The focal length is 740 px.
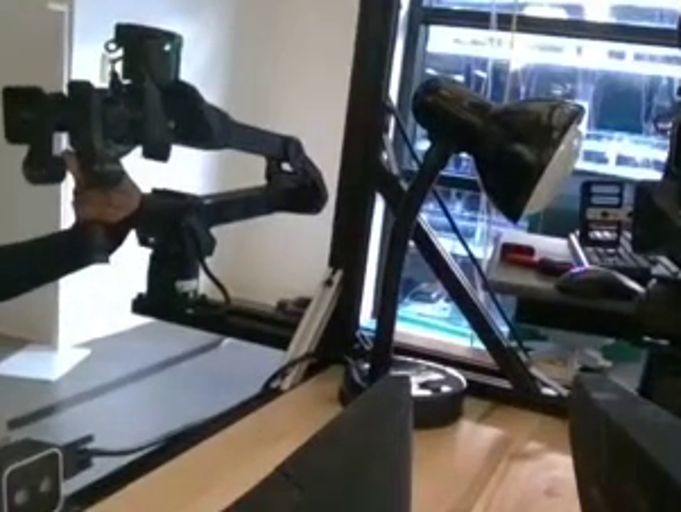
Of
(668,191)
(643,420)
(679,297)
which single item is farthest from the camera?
(679,297)

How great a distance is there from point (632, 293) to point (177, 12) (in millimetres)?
1878

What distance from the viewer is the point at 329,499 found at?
0.223 ft

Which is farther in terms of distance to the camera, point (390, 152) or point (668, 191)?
point (390, 152)

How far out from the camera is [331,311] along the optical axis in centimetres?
81.3

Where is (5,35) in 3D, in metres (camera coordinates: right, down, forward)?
(-0.920, -0.610, 2.169)

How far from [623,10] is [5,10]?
2345 mm

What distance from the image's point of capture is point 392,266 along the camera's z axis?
0.742 meters

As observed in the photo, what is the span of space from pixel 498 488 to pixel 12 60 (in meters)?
2.037

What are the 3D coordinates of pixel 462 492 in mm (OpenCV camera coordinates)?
(96, 185, 563)

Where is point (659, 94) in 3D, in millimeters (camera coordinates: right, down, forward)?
(1369, -696, 3037)

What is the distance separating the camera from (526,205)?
1.890 ft

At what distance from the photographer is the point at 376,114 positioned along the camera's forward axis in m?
0.777

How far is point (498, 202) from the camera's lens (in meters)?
0.598

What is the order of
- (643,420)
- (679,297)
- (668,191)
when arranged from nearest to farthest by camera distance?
(643,420) < (668,191) < (679,297)

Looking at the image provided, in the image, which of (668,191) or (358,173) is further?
(358,173)

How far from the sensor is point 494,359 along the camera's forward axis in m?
0.765

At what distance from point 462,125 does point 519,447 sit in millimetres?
293

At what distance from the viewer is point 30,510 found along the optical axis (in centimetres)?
47.1

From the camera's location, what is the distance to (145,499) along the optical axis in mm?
517

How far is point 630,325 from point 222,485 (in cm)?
43.1

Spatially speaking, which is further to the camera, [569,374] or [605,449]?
[569,374]

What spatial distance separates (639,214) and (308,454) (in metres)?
0.537
